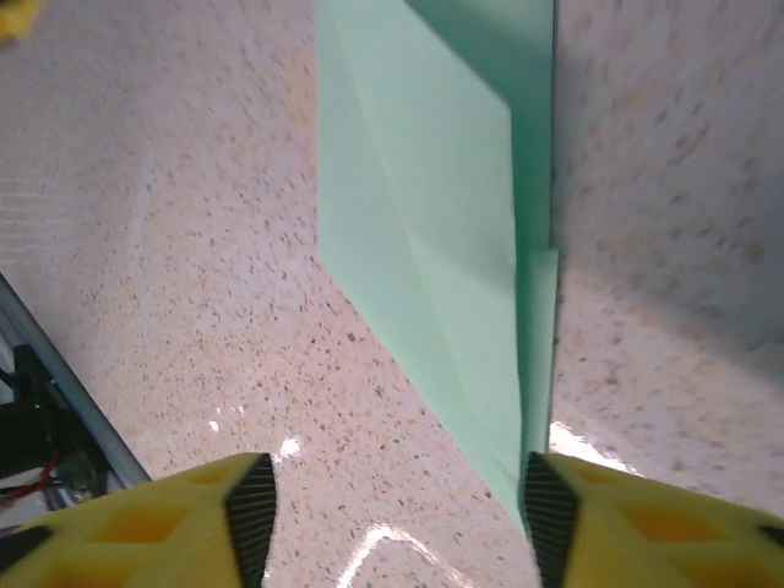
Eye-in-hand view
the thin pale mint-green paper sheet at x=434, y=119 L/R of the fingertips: right
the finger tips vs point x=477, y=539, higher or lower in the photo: higher
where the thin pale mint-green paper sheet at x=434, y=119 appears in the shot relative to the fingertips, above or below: above
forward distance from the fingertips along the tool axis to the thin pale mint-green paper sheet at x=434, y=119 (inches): 3.9
